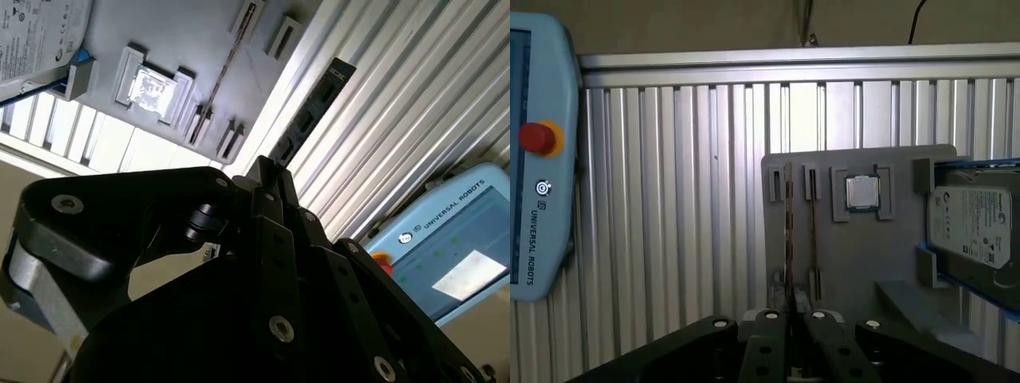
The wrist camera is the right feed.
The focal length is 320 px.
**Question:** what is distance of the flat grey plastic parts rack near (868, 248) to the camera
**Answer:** 13.2 in.

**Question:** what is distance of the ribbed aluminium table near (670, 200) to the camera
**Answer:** 13.7 in.

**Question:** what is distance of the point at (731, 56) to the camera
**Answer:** 13.2 in.

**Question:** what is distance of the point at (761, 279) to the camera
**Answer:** 13.8 in.

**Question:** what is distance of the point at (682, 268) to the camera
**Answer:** 13.9 in.

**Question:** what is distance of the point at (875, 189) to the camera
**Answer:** 12.6 in.

